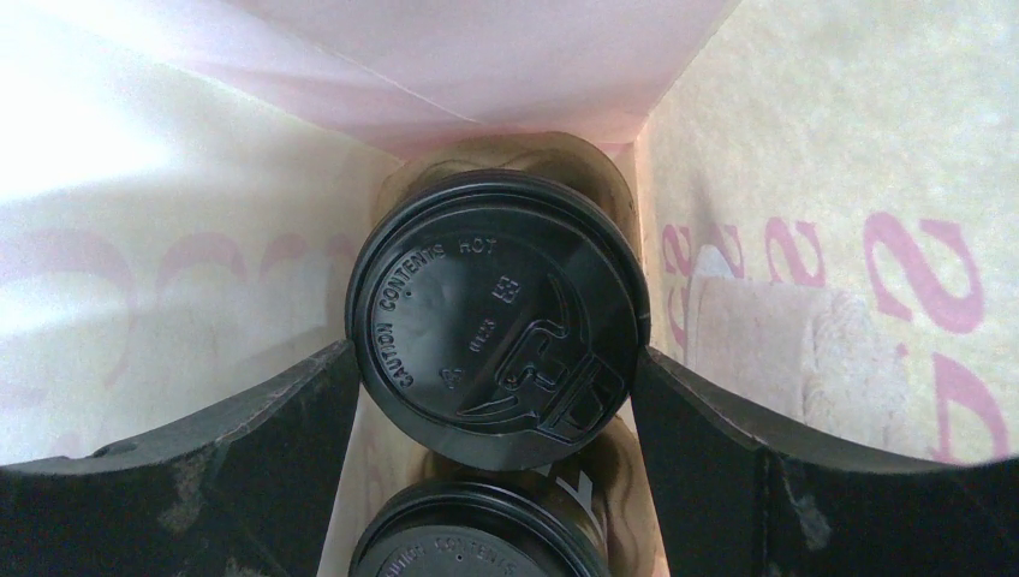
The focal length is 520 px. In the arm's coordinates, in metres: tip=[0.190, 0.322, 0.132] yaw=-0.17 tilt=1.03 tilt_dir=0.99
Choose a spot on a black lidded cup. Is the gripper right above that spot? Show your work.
Black lidded cup: pixel (499, 317)
Where the gripper would land: (492, 358)
Error right in the picture ≈ -0.004 m
Error up in the picture ≈ 0.011 m
Picture right, in the arm's axes = (cos(yaw), sin(yaw)) = (cos(-0.17), sin(-0.17)) = (0.986, -0.169)
Picture up, in the arm's axes = (-sin(yaw), cos(yaw)) = (0.169, 0.986)
Move = error right × picture right + error up × picture up = -0.004 × (0.986, -0.169) + 0.011 × (0.169, 0.986) = (-0.002, 0.012) m
Goal = tip + move = (0.190, 0.322) + (-0.002, 0.012) = (0.188, 0.334) m
Length of the move = √((-0.002)² + 0.012²) = 0.012 m
Lined up (within 0.02 m)? 0.012 < 0.02, so yes
